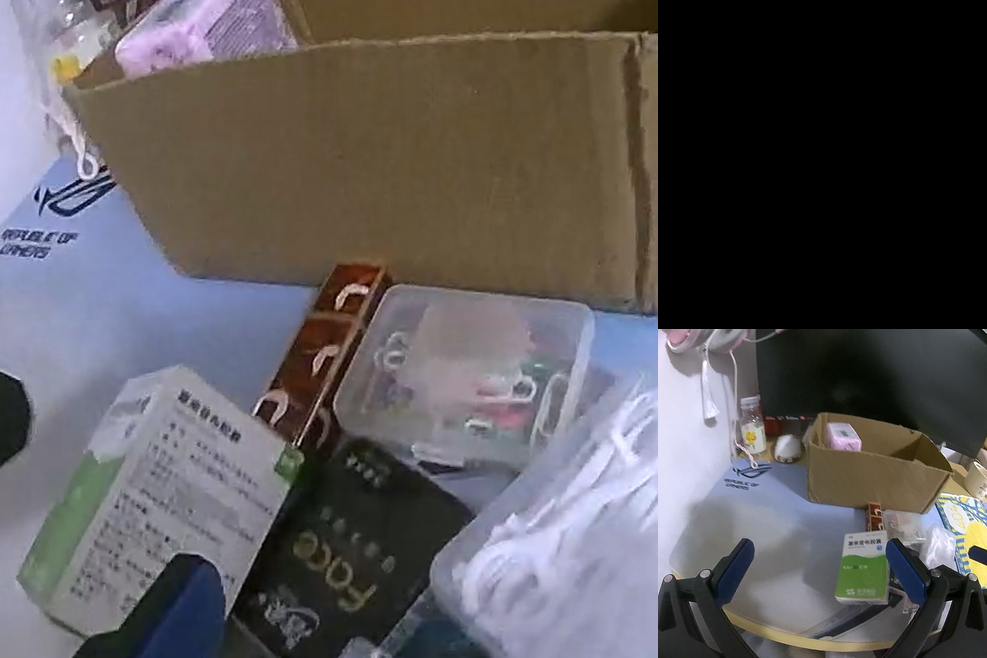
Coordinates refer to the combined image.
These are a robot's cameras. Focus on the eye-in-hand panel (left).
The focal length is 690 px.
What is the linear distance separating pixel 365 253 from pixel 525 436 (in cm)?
8.6

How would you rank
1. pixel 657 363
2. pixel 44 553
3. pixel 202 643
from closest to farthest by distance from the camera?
pixel 202 643 < pixel 44 553 < pixel 657 363

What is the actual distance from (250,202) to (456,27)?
0.151 m

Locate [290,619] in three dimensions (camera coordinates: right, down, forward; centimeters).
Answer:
(-1.2, 7.4, 16.7)

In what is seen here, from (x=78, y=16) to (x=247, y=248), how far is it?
0.833 ft

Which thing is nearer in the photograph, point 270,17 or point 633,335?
point 633,335

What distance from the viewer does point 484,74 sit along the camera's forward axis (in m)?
0.150

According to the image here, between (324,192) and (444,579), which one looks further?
(324,192)

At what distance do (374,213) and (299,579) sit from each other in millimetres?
110

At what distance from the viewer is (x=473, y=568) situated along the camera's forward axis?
0.491ft

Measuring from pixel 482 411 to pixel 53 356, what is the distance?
0.702ft

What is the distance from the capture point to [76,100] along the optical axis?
0.230m

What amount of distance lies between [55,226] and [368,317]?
0.254 m

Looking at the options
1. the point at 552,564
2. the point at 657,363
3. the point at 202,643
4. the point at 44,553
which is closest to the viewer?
the point at 202,643

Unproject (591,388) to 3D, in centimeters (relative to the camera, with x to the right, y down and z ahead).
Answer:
(7.9, 1.8, 19.6)

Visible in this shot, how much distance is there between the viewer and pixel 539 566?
14.5 cm

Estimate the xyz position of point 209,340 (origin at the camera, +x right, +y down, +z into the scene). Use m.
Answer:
(-0.048, 0.004, 0.272)

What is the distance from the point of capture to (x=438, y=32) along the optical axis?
31.2cm

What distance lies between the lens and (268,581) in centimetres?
17.7

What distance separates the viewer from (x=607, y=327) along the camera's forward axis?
20.7 centimetres

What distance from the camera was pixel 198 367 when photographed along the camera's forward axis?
0.264 metres

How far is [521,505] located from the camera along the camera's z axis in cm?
15.6

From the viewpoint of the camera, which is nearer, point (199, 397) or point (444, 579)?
point (444, 579)
